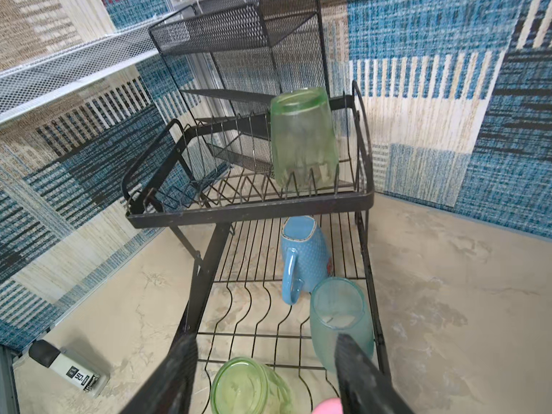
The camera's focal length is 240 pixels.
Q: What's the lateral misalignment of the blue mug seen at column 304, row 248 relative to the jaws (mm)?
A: right: 53 millimeters
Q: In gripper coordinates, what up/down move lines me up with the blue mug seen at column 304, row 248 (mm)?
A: down: 109 millimeters
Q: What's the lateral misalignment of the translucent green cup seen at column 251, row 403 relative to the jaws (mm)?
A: left: 16 millimeters
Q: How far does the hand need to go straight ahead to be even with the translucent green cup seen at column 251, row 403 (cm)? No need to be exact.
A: 8 centimeters
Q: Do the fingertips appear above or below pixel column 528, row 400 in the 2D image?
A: above
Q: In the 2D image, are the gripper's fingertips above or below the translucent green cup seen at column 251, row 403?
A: above
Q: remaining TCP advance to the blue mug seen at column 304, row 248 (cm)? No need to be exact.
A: 23 centimeters
